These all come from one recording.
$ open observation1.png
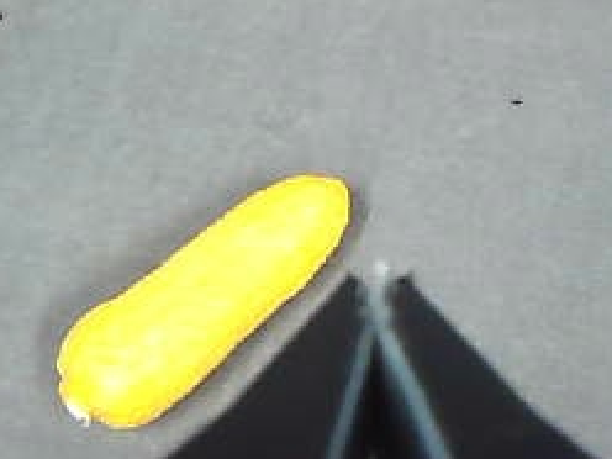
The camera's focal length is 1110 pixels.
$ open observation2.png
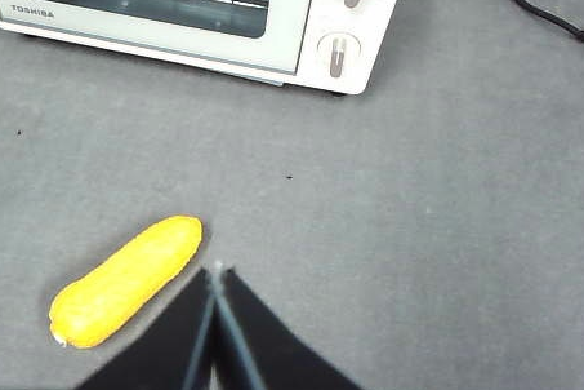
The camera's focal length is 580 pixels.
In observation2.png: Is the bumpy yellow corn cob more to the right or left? left
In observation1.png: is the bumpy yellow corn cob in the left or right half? left
